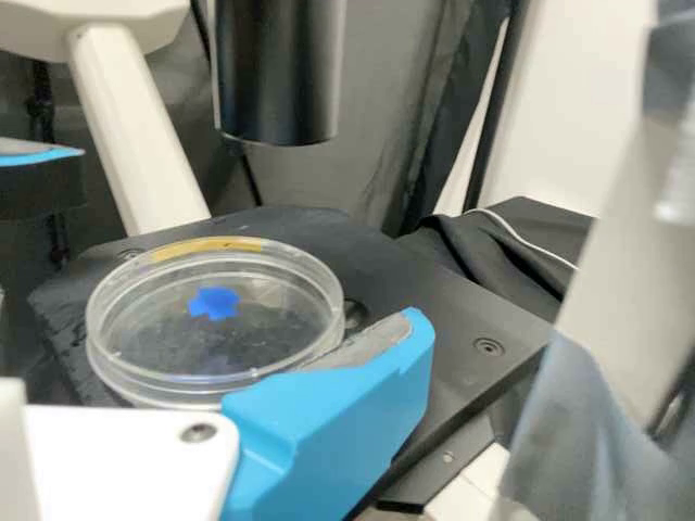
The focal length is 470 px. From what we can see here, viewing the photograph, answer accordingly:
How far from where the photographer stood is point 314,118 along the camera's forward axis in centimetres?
17.6

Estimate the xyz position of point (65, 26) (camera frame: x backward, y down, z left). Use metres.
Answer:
(-0.301, -0.148, 0.180)

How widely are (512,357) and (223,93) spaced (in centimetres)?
15.6

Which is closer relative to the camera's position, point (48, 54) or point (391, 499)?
point (391, 499)

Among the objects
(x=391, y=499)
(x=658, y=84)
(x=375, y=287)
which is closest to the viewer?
(x=658, y=84)

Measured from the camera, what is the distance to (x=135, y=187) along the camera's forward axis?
0.289 metres

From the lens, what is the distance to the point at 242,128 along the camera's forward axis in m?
0.174

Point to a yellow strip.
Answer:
(205, 246)

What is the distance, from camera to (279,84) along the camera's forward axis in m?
0.166

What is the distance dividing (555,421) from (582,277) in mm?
36

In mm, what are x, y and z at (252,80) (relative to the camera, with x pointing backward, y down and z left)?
(-166, -63, 35)

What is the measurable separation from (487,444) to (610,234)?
0.393 feet

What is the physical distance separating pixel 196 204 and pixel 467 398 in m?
0.210

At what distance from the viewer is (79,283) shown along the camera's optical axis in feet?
0.736

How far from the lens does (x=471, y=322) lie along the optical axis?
22.2cm

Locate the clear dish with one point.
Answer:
[216, 376]

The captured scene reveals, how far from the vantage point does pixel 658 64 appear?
7.1 cm

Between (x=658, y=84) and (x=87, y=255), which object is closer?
(x=658, y=84)

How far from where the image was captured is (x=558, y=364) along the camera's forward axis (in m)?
0.100
